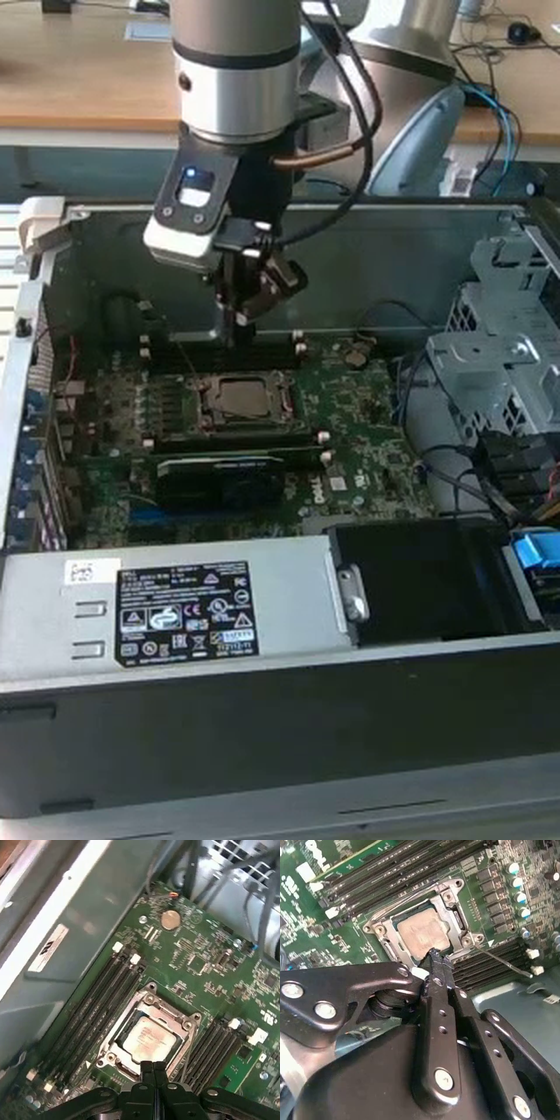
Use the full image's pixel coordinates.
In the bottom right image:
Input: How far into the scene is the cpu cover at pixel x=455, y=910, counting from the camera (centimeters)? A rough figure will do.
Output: 21 cm
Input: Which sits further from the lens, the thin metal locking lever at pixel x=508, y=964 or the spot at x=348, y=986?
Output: The thin metal locking lever at pixel x=508, y=964
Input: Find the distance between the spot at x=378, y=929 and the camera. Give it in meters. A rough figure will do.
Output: 0.22 m
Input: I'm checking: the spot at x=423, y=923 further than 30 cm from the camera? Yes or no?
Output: No
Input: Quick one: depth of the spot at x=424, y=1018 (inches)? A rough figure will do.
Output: 3 in
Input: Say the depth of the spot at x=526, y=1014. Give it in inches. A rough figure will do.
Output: 8 in
